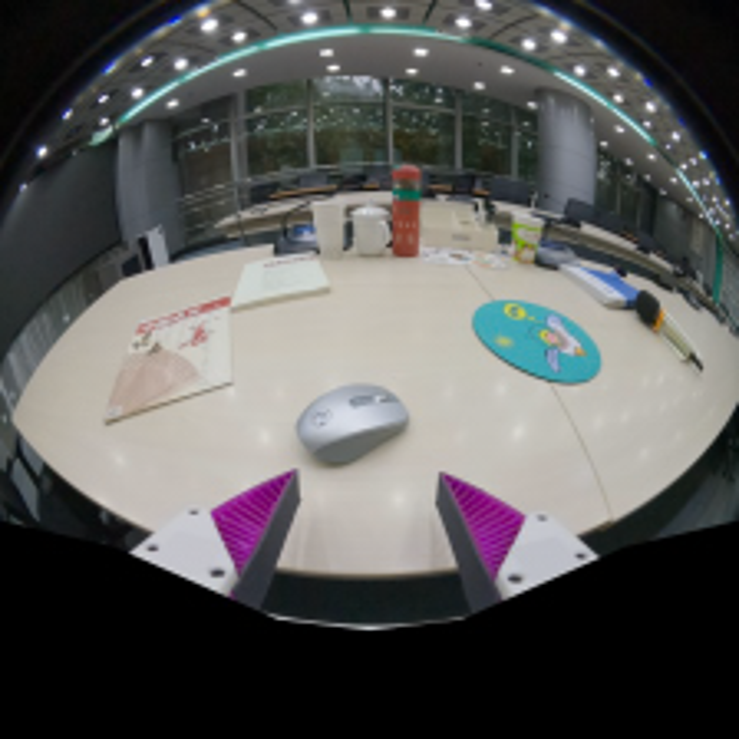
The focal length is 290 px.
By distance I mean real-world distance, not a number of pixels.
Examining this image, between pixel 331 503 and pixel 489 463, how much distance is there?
0.137 metres

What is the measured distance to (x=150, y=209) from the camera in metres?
2.981

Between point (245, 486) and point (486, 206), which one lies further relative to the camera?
point (486, 206)

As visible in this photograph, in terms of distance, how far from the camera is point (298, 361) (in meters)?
0.345

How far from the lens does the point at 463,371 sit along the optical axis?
12.69 inches

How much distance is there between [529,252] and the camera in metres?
0.607

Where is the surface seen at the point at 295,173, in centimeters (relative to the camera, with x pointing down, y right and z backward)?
(-343.9, -131.6, -409.7)

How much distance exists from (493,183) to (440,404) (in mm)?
3751

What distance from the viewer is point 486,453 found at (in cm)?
23.4

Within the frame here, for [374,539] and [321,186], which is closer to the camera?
[374,539]

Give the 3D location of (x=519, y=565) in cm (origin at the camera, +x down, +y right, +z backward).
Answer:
(6.4, 4.8, -6.6)

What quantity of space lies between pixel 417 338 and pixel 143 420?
1.217ft

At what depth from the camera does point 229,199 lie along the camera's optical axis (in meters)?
4.012

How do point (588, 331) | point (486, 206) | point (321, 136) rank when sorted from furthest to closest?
1. point (321, 136)
2. point (486, 206)
3. point (588, 331)

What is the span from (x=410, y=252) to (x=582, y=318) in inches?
16.22

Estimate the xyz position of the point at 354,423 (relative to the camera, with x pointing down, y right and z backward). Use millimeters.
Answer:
(44, -12, -229)

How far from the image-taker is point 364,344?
36.8cm

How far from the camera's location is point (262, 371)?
33.1 centimetres

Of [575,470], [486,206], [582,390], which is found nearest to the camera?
[575,470]

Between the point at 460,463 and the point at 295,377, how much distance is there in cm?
19.9

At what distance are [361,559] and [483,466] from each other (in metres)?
0.126

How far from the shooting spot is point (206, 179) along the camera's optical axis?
3.671 meters

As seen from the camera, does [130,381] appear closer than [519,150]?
Yes
